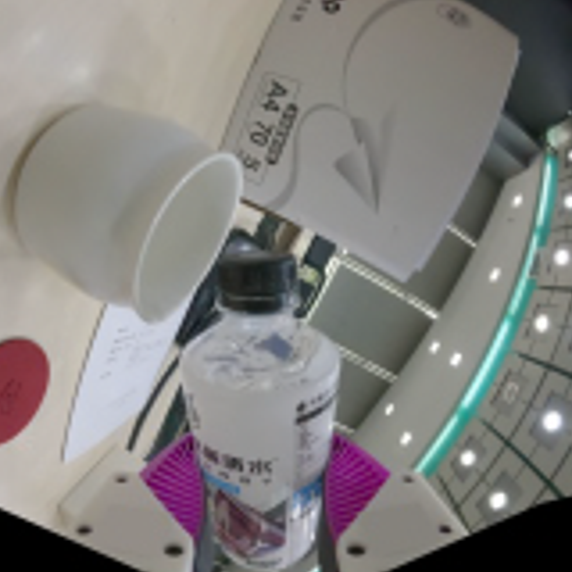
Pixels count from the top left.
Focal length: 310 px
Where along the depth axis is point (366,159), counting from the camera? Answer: about 24.7 cm
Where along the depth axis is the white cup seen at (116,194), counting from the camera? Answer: about 8.9 cm
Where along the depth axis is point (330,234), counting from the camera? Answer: about 29.0 cm
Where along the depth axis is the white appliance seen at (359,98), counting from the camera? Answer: about 22.6 cm
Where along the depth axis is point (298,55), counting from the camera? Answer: about 22.3 cm
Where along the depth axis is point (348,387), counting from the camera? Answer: about 531.3 cm
